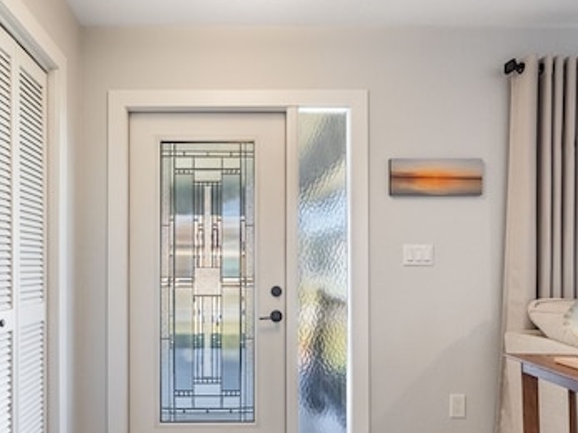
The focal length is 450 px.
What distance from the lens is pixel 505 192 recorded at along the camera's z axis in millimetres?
2793

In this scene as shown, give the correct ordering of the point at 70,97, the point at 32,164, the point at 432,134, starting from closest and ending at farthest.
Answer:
the point at 32,164, the point at 70,97, the point at 432,134

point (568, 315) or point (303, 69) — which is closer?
point (568, 315)

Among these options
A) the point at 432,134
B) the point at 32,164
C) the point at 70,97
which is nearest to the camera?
the point at 32,164

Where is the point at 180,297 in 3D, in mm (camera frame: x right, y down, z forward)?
(-645, 478, 2533)

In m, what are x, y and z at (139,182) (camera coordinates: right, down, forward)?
(-0.89, -0.19, 2.56)

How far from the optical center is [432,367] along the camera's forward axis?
263cm

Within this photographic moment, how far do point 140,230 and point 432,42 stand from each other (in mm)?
1997

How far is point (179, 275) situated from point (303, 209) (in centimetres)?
84

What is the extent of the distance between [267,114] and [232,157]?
0.32 m

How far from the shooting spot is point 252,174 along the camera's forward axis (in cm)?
266

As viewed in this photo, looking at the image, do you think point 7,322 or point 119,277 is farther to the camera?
point 119,277

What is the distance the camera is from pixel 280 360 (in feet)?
8.39

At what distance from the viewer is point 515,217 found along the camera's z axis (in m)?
2.69

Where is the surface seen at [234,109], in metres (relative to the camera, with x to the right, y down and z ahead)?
(-0.34, -0.61, 2.64)

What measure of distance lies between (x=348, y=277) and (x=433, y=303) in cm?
50

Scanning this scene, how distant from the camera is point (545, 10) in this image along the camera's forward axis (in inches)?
109

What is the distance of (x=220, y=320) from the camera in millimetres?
2546

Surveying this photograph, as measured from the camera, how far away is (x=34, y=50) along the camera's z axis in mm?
1967

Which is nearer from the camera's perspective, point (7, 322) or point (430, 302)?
point (7, 322)

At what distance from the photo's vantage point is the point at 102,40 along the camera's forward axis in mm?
2563

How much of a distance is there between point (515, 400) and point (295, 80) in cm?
213

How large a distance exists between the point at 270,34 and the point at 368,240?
4.28ft
